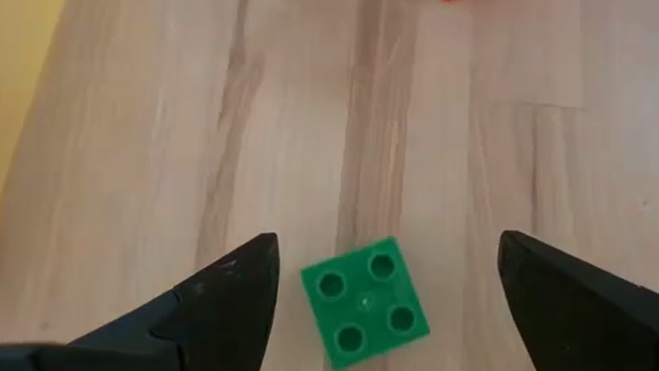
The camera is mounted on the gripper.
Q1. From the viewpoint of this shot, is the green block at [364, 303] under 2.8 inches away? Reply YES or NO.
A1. NO

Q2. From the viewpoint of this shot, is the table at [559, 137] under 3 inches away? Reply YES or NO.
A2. NO

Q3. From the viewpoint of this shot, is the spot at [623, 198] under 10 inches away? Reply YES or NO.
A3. YES

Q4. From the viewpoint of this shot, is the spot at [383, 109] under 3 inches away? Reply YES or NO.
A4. NO

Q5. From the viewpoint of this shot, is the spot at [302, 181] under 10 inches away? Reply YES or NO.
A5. YES

